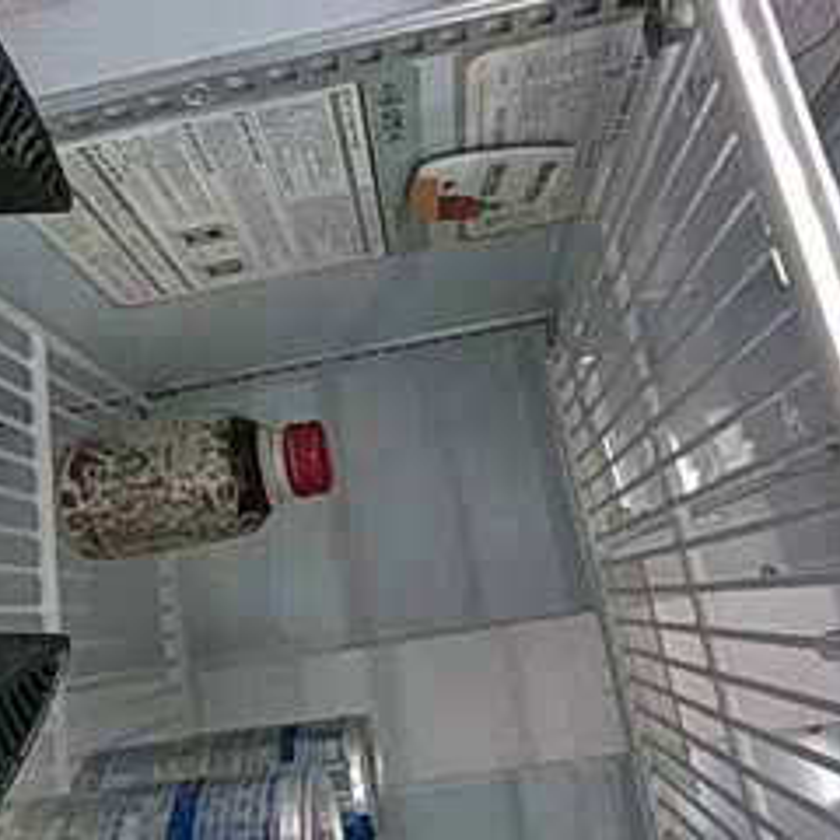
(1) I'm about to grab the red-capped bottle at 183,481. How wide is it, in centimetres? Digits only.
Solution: 5.7
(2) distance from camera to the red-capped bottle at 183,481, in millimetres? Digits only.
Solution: 354
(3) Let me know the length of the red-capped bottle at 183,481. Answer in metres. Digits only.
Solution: 0.129
